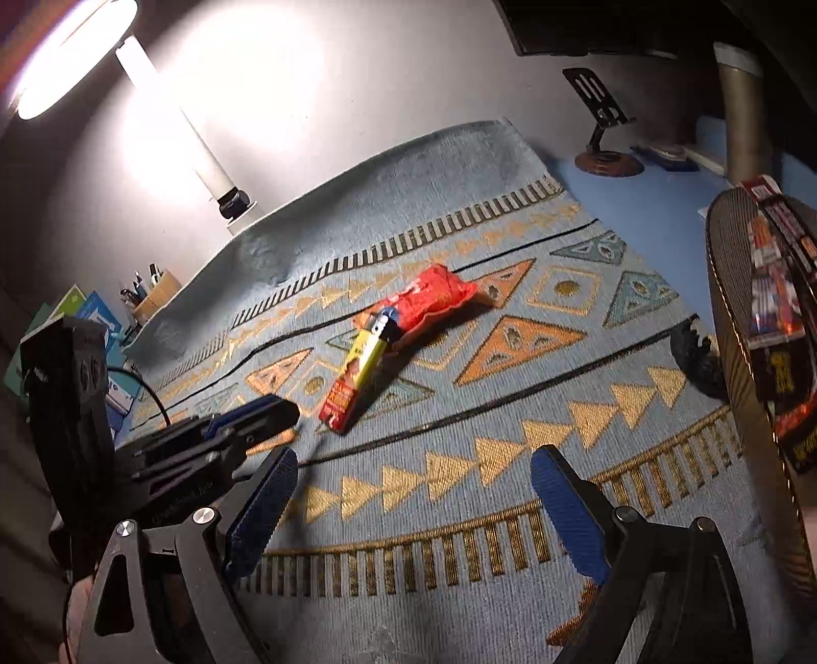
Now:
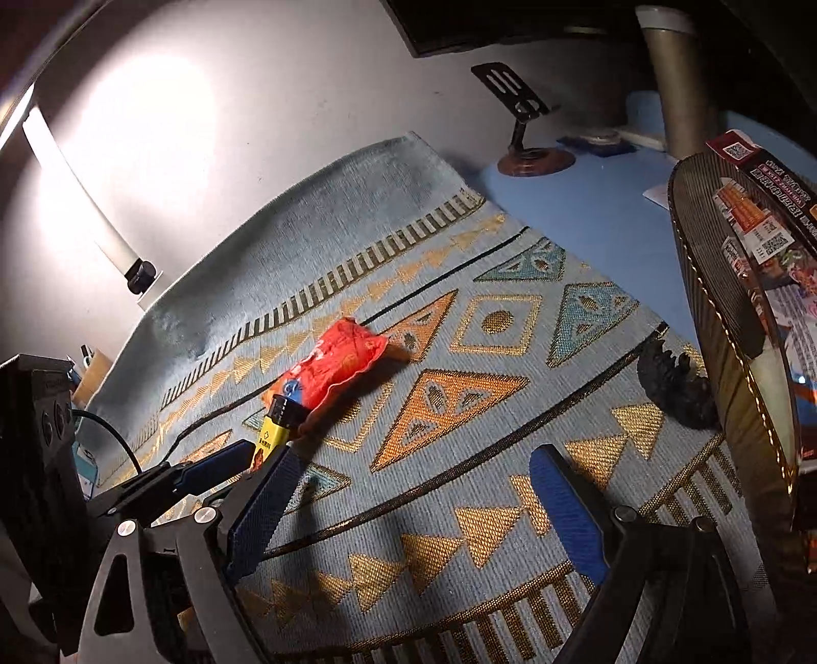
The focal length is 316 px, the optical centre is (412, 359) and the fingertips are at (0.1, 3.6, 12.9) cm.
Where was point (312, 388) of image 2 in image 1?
[409, 314]
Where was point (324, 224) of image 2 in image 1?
[419, 184]
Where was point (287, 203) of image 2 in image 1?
[388, 160]
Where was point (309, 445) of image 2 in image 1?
[397, 363]
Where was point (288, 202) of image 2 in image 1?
[389, 159]
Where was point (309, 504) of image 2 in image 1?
[393, 410]
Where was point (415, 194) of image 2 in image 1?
[503, 173]
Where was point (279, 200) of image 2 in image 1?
[381, 156]
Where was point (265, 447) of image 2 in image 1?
[361, 356]
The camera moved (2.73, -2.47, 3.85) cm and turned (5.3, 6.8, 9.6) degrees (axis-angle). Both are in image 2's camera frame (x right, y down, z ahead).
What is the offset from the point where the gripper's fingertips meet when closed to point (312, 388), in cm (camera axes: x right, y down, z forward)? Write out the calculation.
Same point in image 1: (409, 314)
Lens distortion: too large to triangulate
Estimated depth ≈ 17.3 cm
Right of the camera = (x - centre x) × depth / focal length = (312 - 412) × 17.3 / 316 = -5.5 cm
Down from the camera = (y - centre y) × depth / focal length = (388 - 359) × 17.3 / 316 = 1.6 cm
Offset = (right, down, depth) - fingertips = (-5.5, 1.6, 17.3) - (0.1, 3.6, 12.9) = (-5.6, -2.0, 4.4) cm
Would closing now pinch that exact spot? no
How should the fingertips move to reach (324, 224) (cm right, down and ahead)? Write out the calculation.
Same point in image 1: (419, 184)
Lens distortion: too large to triangulate
Estimated depth ≈ 27.3 cm
Right of the camera ≈ -8.3 cm
Down from the camera ≈ -12.8 cm
Offset = (right, down, depth) - fingertips = (-8.3, -12.8, 27.3) - (0.1, 3.6, 12.9) = (-8.4, -16.4, 14.4) cm
Would closing now pinch that exact spot? no
